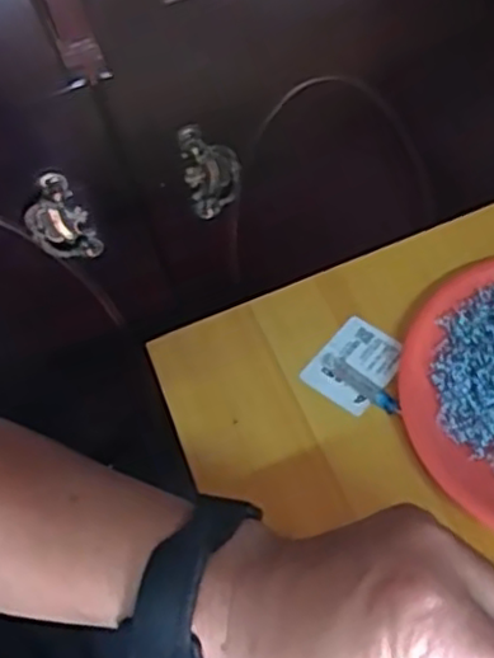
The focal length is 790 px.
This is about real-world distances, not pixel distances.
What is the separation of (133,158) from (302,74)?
5.26 inches

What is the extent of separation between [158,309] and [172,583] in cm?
37.9

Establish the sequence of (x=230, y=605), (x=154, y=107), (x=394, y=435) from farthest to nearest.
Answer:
(x=154, y=107), (x=394, y=435), (x=230, y=605)

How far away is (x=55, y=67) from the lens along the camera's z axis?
19.08 inches

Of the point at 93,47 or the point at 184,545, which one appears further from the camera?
the point at 93,47

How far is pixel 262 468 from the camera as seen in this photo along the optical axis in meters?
0.483

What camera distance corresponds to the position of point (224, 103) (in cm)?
54.7

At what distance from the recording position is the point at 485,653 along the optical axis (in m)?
0.275

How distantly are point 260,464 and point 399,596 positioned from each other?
210 mm

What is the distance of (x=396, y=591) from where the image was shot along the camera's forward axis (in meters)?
0.281

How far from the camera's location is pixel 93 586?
339 mm

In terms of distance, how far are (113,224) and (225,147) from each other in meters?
0.103

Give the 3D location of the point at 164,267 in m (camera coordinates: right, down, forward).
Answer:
(-0.065, -0.052, 0.646)

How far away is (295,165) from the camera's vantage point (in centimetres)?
59.9

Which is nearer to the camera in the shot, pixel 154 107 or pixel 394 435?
pixel 394 435

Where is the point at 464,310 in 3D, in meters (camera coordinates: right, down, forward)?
(0.137, -0.012, 0.487)

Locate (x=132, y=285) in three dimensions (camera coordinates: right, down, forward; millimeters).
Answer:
(-91, -38, 651)

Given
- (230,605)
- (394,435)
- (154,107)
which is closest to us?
(230,605)

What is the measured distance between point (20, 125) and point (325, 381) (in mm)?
251

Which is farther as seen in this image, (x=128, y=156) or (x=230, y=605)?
(x=128, y=156)

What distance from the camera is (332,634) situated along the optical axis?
29.1cm

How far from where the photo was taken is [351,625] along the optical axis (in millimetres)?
288

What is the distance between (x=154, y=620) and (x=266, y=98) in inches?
14.20
